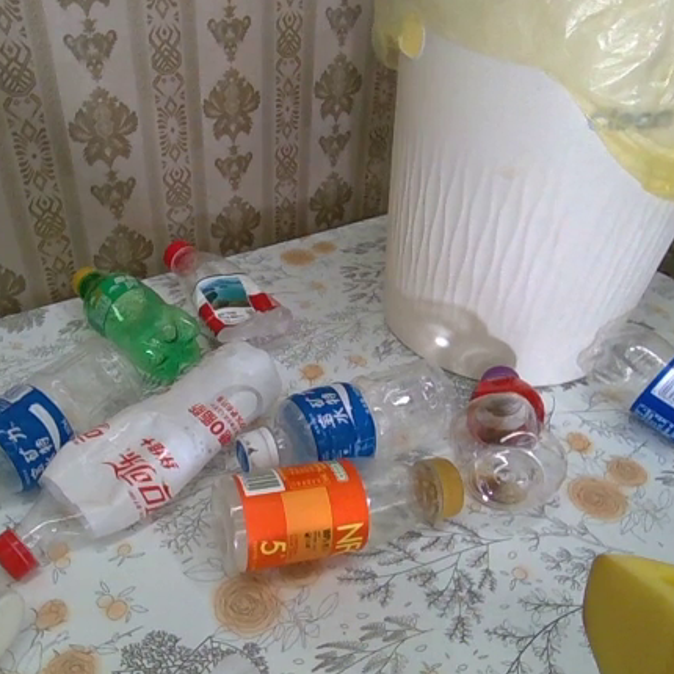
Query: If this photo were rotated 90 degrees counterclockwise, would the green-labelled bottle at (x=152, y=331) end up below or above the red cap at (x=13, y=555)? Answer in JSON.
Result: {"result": "above"}
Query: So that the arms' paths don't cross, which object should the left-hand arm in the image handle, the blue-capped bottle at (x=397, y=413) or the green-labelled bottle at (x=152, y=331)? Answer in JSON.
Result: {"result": "the green-labelled bottle"}
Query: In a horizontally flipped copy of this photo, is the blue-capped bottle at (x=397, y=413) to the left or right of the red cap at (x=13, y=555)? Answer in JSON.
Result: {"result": "left"}
